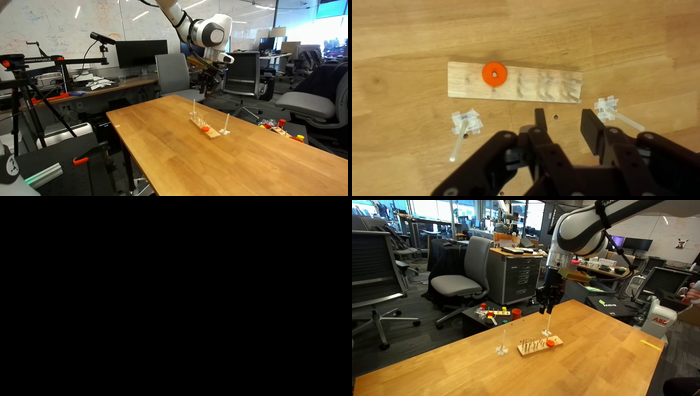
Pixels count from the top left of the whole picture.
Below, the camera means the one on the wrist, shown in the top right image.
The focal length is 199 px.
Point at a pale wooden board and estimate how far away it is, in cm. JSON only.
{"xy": [457, 88], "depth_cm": 30.1}
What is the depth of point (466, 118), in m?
0.32
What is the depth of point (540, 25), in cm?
31.7
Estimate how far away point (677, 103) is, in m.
0.40
